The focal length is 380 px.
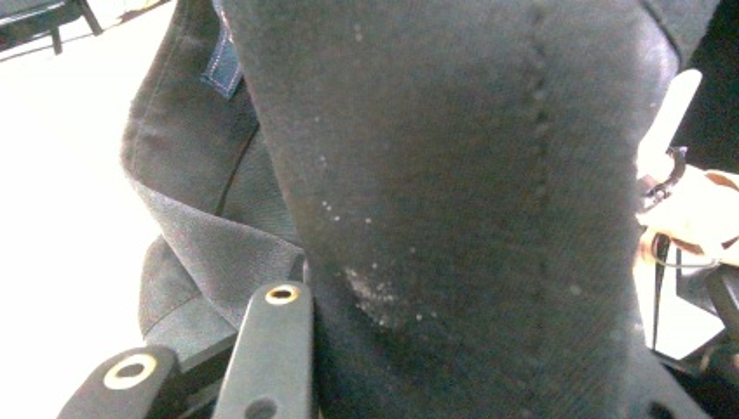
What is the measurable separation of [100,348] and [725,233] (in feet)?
1.412

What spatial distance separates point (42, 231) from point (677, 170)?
0.439 metres

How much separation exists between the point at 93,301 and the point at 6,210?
0.318 ft

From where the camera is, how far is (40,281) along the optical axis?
252 mm

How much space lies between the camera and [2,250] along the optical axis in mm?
257

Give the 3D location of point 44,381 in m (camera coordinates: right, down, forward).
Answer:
(-0.193, 0.101, 0.223)

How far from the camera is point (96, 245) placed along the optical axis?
0.272m

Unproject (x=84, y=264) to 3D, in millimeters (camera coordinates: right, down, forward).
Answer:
(-200, 38, 263)

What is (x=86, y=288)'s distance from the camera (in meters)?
0.255

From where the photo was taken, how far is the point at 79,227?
275 millimetres

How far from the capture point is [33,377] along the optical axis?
0.223 m

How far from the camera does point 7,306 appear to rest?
0.240 metres

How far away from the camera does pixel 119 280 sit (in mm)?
262

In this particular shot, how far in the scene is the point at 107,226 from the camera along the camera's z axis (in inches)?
11.03

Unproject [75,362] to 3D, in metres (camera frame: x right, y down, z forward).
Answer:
(-0.181, 0.094, 0.231)
